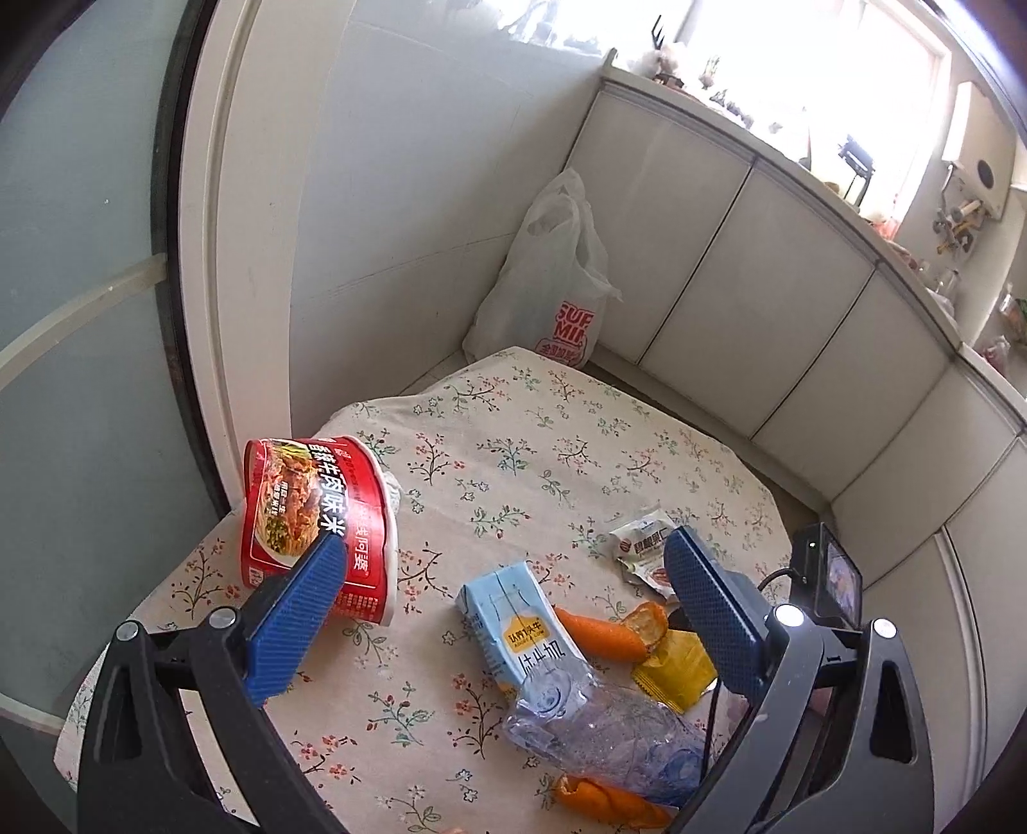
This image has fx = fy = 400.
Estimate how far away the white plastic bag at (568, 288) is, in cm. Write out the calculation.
Real size ~ 23.4 cm
Endpoints: (506, 257), (604, 306)
Size in pixels = sqrt((604 - 506)**2 + (306 - 257)**2) = 110 px
Depth = focal length * real size / size in pixels = 400 * 23.4 / 110 = 85.1 cm
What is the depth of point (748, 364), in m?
0.877
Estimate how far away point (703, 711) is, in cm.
23.4
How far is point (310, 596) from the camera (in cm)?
8.2
